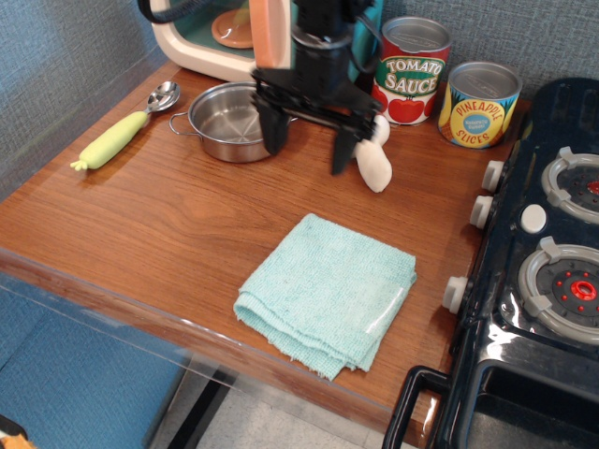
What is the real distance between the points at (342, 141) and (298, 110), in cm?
4.3
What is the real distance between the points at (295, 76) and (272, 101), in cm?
3.6
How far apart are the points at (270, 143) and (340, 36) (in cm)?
11.0
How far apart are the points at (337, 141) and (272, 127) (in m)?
0.054
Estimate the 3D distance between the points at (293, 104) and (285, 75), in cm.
2.2
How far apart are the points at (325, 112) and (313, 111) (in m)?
0.009
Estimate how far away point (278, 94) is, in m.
0.436
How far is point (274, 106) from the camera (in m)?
0.428
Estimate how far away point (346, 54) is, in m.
0.410
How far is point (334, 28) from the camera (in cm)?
36.7
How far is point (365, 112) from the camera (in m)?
0.402
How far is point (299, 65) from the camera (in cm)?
39.4
